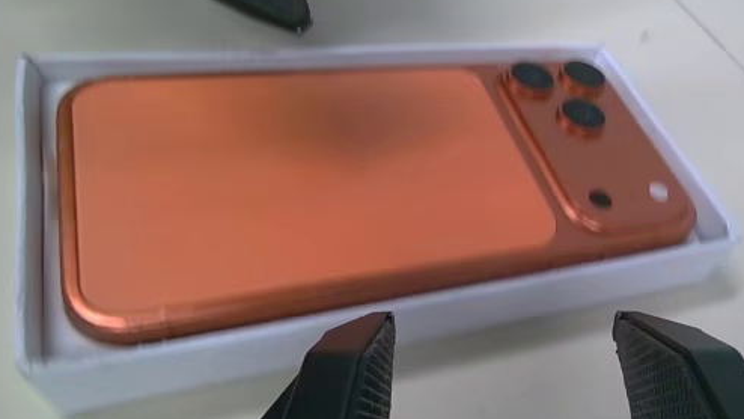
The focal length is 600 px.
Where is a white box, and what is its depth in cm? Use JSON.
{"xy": [85, 374], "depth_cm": 11.7}
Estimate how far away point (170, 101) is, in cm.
16.0
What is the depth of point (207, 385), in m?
0.13
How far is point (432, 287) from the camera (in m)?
0.15
